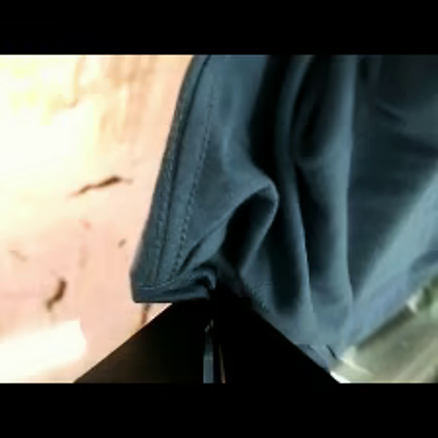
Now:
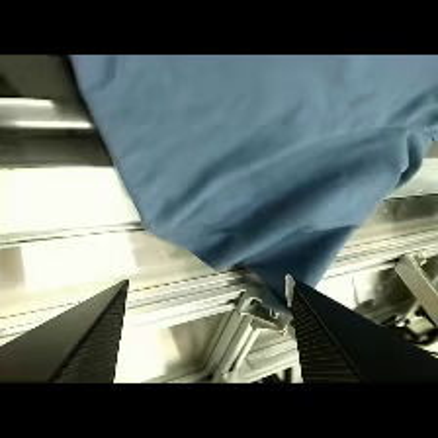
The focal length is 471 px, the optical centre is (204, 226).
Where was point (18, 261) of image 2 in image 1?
out of view
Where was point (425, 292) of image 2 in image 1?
out of view
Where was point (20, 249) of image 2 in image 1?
out of view
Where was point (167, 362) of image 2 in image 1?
out of view
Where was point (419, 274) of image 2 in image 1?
out of view
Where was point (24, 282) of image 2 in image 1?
out of view
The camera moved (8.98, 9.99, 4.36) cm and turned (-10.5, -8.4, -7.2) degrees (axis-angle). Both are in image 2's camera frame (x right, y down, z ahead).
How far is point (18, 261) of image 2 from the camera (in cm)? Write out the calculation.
Match in image 1: out of view, so can't triangulate
Estimated depth: about 23.2 cm
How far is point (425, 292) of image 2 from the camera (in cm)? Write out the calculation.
Match in image 1: out of view, so can't triangulate
Estimated depth: about 42.6 cm
